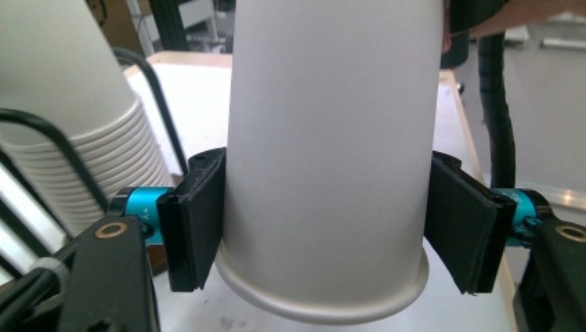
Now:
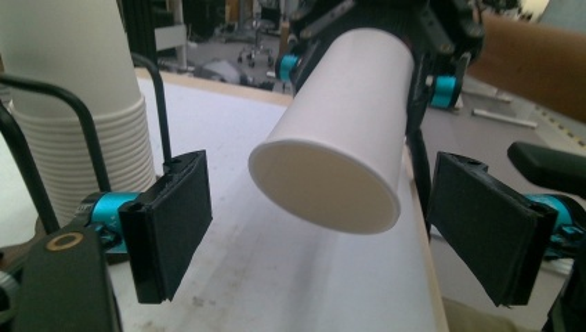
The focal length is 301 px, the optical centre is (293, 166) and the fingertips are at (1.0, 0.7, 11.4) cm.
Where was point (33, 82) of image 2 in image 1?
[4, 111]
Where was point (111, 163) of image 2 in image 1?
[114, 180]
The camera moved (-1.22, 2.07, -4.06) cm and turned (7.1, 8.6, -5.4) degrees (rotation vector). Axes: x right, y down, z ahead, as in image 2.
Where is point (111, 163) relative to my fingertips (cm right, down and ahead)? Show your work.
Same point in image 1: (114, 180)
Lens distortion: small
With the camera's turn undone = (114, 180) rotated by (-7.1, -8.6, 5.4) degrees = (41, 200)
Disparity in x = 41 - 111 = -70 px
Pixels from centre = 41 - 293 = -252 px
Depth = (focal length * move right - pixels from centre * move ahead) / disparity = (301 * (-1.22) - (-252) * (-4.06)) / (-70) = (-367.22 - 1023.12) / (-70) = -1390.34 / (-70) = 19.9 cm
Right of the camera = (x - centre x) * depth / focal length = (111 - 293) * 19.9 / 301 = -12.0 cm
Down from the camera = (y - centre y) * depth / focal length = (163 - 166) * 19.9 / 301 = -0.2 cm
Offset = (right, down, depth) - fingertips = (-12.0, -0.2, 19.9) - (1.0, 0.7, 11.4) = (-13.0, -0.9, 8.5) cm
Is that point where the fingertips would close? no
